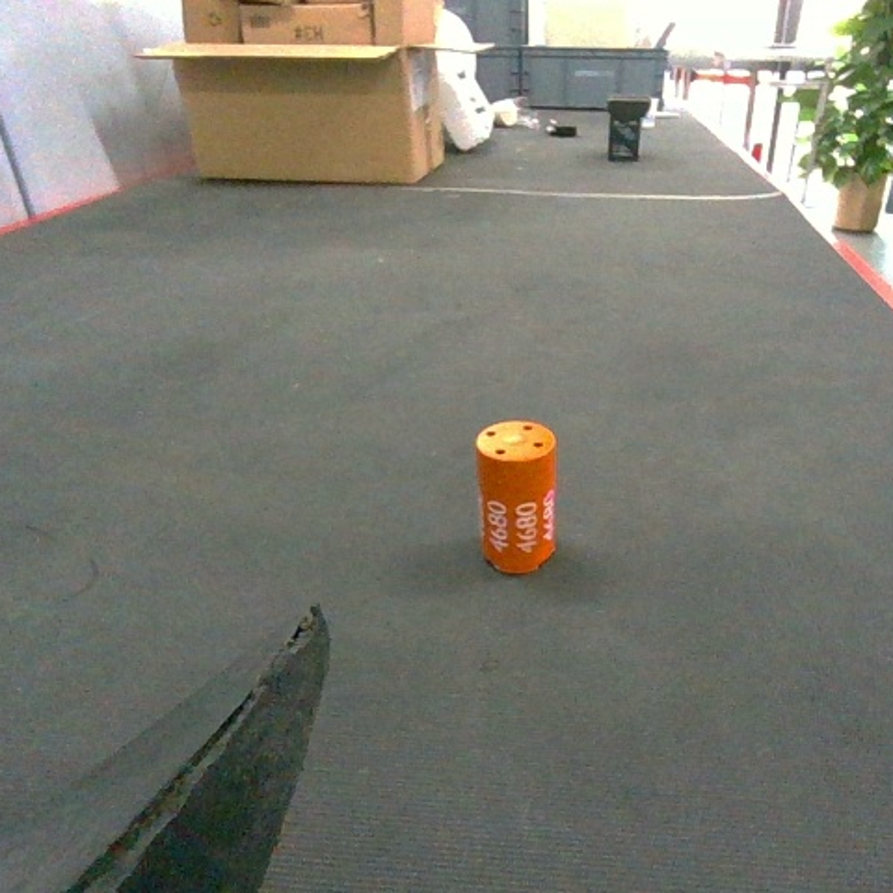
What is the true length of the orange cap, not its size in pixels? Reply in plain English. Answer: 4 in or so.
